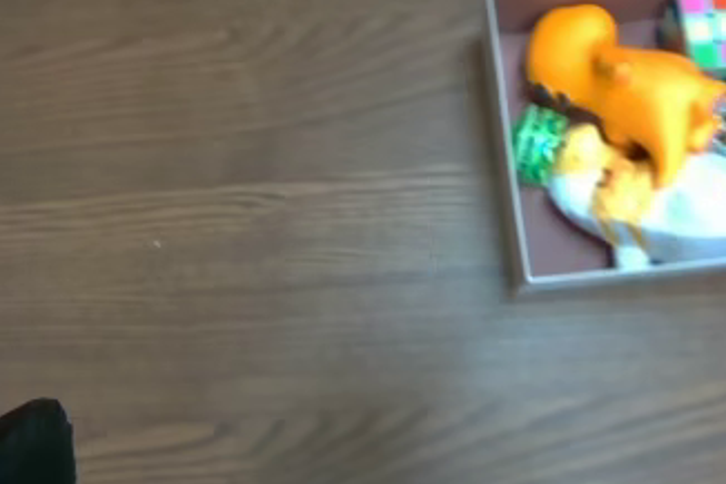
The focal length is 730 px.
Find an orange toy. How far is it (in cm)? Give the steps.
Location: (646, 92)
Endpoints: (547, 15), (705, 146)
Apparent span = √((705 − 547)² + (146 − 15)²) = 205 px
Physical span ≈ 13.3 cm
Distance = focal length × physical span ÷ apparent span = 730 × 13.3 ÷ 205 = 47.4 cm
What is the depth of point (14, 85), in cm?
53.9
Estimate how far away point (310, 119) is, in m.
0.525
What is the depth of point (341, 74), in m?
0.531
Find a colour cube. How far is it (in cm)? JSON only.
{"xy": [722, 14], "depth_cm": 47.2}
